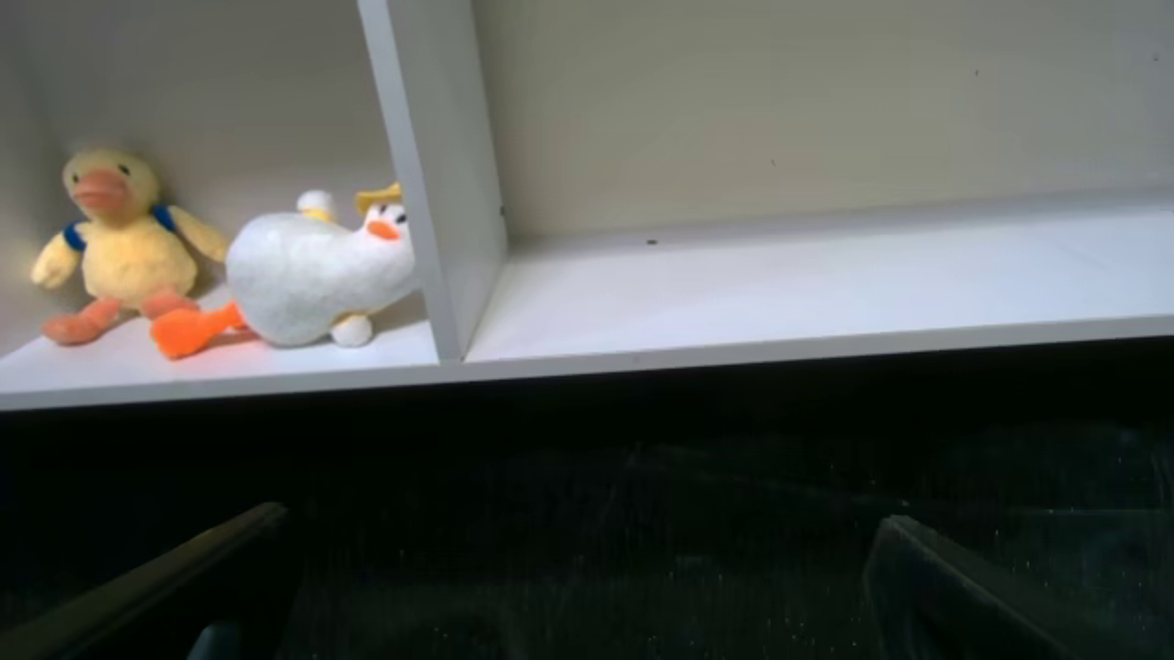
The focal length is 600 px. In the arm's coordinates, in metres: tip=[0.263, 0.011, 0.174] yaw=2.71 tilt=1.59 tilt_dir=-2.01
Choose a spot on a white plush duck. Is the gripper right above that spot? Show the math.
White plush duck: pixel (320, 274)
Going straight down, the gripper lands: below the image
Gap right in the image ≈ -0.153 m
Gap up in the image ≈ 0.231 m
Image right, in the arm's axes = (cos(yaw), sin(yaw)) = (cos(2.71), sin(2.71)) = (-0.908, 0.418)
Image up, in the arm's axes = (-sin(yaw), cos(yaw)) = (-0.418, -0.908)
Move = gap right × image right + gap up × image up = -0.153 × (-0.908, 0.418) + 0.231 × (-0.418, -0.908) = (0.042, -0.274) m
Goal = tip + move = (0.263, 0.011) + (0.042, -0.274) = (0.305, -0.263) m
Length of the move = √(0.042² + (-0.274)²) = 0.277 m
Lined up (within 0.02 m)? 0.277 ≥ 0.02, so no
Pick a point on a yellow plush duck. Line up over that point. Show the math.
Yellow plush duck: pixel (123, 244)
Going straight down, the gripper lands: below the image
Gap right in the image ≈ -0.319 m
Gap up in the image ≈ 0.306 m
Image right, in the arm's axes = (cos(yaw), sin(yaw)) = (cos(2.71), sin(2.71)) = (-0.908, 0.418)
Image up, in the arm's axes = (-sin(yaw), cos(yaw)) = (-0.418, -0.908)
Move = gap right × image right + gap up × image up = -0.319 × (-0.908, 0.418) + 0.306 × (-0.418, -0.908) = (0.162, -0.411) m
Goal = tip + move = (0.263, 0.011) + (0.162, -0.411) = (0.425, -0.400) m
Length of the move = √(0.162² + (-0.411)²) = 0.442 m
Lined up before moving (within 0.02 m)? 0.442 ≥ 0.02, so no
